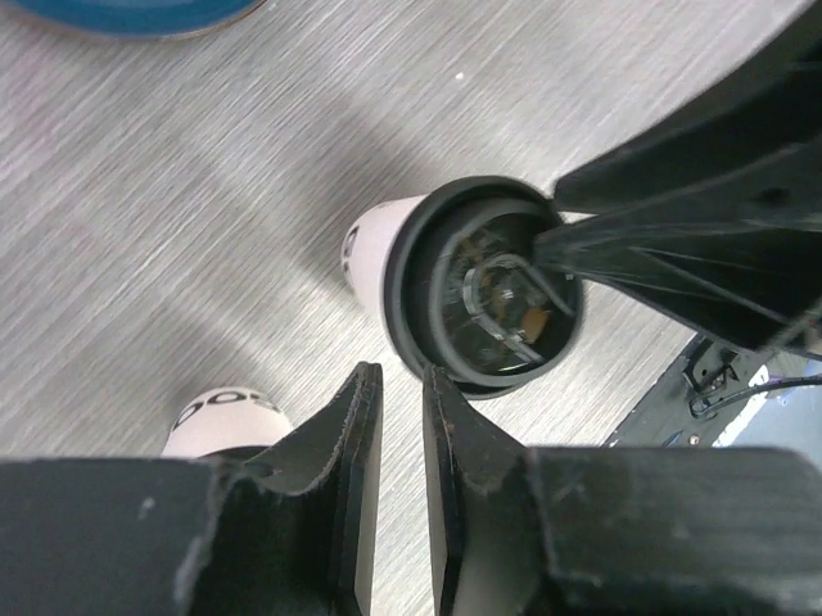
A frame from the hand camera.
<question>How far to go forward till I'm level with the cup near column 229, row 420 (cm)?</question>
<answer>3</answer>
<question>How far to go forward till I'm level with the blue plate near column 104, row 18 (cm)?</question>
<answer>14</answer>
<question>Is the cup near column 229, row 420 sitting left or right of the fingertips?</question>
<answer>left</answer>
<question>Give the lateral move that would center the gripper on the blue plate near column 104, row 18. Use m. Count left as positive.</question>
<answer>0.12</answer>
